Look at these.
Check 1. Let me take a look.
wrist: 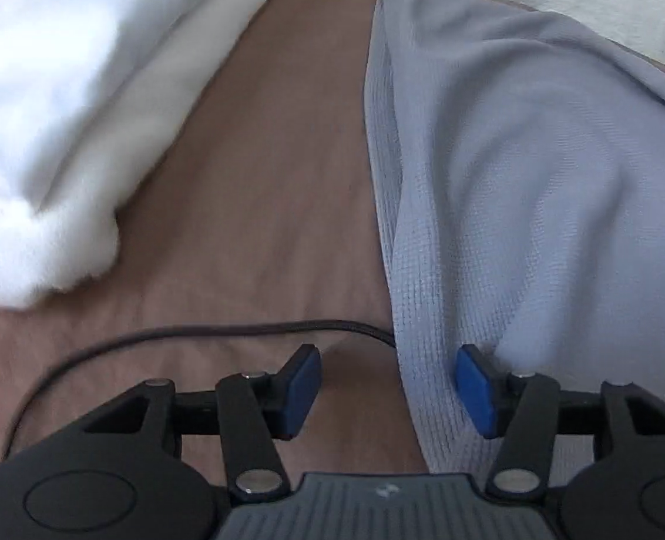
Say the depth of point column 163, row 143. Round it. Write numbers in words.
Nine inches.
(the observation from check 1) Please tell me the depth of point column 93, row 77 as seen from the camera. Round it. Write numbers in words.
Seven inches.
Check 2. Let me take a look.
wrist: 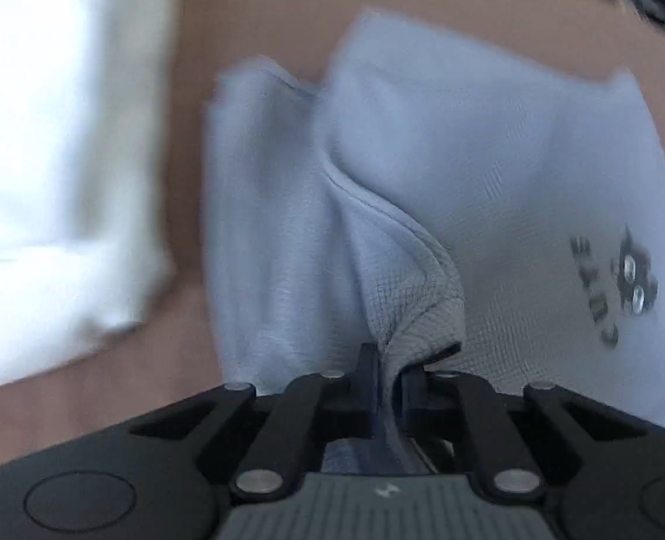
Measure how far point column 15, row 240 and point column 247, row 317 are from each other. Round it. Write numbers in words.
Four inches.
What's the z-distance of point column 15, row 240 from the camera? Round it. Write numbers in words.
Five inches.
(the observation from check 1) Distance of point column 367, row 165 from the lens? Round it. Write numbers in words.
Ten inches.
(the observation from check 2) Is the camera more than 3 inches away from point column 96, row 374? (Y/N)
Y.
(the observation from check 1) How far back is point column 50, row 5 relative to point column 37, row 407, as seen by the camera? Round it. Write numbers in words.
Three inches.
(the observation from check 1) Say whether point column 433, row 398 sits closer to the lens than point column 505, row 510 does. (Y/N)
N.
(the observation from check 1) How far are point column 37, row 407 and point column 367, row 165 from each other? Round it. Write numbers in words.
Nine inches.
